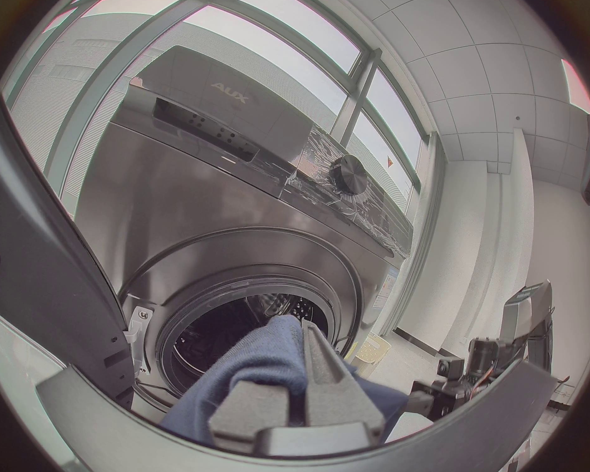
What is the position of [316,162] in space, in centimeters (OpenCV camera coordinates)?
(2.7, -9.1, 19.2)

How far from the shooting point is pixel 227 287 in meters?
0.18

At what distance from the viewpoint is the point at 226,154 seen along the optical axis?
0.483 ft

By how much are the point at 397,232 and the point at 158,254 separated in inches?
15.81

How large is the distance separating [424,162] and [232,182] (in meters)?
2.65

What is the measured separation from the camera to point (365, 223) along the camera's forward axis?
0.826ft

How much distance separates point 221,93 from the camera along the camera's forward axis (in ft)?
0.41

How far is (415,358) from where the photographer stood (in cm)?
125.5

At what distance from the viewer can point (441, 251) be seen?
5.888ft

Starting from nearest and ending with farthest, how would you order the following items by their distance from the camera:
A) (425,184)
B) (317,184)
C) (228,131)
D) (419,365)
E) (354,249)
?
(228,131) → (317,184) → (354,249) → (419,365) → (425,184)

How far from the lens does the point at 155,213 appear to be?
129 mm

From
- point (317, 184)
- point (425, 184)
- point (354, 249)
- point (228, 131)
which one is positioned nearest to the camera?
point (228, 131)

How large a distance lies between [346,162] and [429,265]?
2.52 m

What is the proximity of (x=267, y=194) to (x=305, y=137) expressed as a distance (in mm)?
87

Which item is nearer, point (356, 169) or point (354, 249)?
point (356, 169)

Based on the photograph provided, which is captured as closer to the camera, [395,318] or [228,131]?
[228,131]

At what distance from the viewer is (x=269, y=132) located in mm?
156

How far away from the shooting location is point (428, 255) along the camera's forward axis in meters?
1.92

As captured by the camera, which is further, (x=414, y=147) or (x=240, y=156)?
(x=414, y=147)

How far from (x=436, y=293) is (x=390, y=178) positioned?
1637mm

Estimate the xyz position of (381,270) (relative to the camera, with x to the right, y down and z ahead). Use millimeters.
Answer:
(182, 73, 318)

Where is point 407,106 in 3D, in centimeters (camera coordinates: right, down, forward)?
(144.3, -165.7, 148.5)

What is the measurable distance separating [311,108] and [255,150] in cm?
120.5
